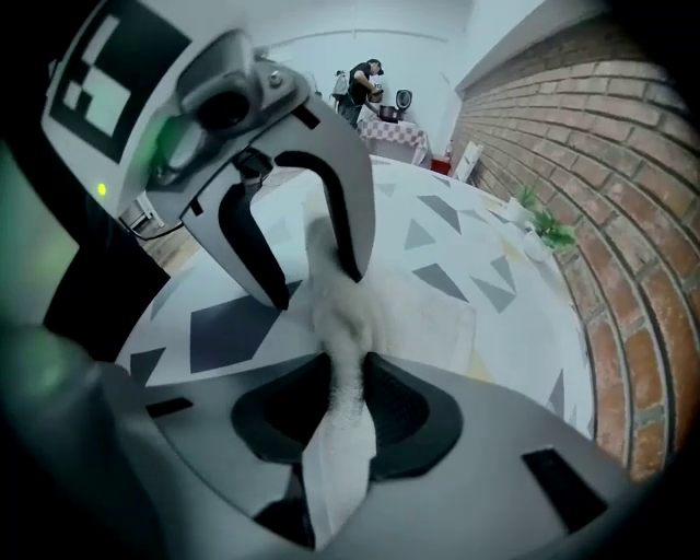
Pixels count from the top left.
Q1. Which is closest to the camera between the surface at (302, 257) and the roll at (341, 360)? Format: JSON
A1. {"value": "roll at (341, 360)"}

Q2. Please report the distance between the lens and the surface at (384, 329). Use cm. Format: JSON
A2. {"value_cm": 13.5}

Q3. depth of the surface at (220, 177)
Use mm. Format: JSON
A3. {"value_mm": 62}

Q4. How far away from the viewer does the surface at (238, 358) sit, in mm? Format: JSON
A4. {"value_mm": 108}

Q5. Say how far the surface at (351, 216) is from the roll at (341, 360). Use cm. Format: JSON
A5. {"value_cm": 9.2}

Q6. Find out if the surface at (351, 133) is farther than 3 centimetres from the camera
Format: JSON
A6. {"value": true}

